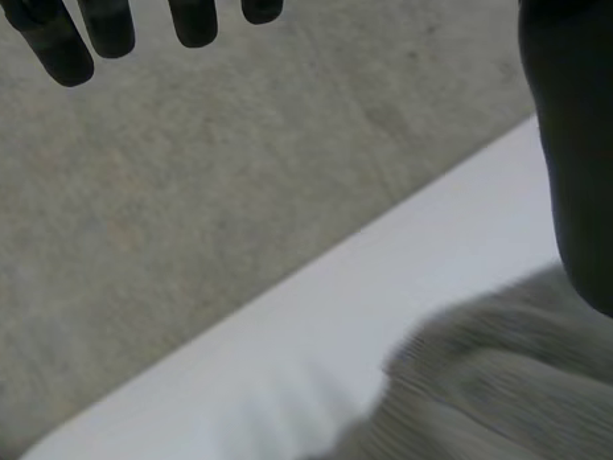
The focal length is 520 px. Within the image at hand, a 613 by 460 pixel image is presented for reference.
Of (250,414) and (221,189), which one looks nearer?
(250,414)

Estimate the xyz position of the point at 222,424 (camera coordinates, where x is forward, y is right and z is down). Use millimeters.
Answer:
(431, -70, 162)

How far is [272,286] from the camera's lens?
0.631 meters

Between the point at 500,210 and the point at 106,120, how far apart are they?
0.416m

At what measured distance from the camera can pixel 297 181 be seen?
0.619 m

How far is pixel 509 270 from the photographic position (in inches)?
16.61

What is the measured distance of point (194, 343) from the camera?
601mm

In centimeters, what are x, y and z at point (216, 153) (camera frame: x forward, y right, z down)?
(58.4, -10.3, -8.7)

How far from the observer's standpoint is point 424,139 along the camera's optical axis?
65.8 centimetres

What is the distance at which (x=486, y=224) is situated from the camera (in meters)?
0.504

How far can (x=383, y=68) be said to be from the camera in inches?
24.61

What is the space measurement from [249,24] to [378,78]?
16.8cm

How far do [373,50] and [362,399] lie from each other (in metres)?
0.415

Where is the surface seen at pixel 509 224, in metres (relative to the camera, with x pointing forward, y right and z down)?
(0.484, 0.185, -0.006)

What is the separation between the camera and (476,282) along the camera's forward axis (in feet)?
1.408

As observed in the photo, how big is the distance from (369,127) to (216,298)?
0.906 feet

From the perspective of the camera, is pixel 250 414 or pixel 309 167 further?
pixel 309 167

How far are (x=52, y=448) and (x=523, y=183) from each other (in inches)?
22.51

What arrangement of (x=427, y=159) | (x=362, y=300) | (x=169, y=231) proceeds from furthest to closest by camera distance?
1. (x=427, y=159)
2. (x=169, y=231)
3. (x=362, y=300)

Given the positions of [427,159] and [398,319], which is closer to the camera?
[398,319]

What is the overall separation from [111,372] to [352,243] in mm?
318

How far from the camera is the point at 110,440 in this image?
19.70 inches

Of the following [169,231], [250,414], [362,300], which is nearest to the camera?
[250,414]
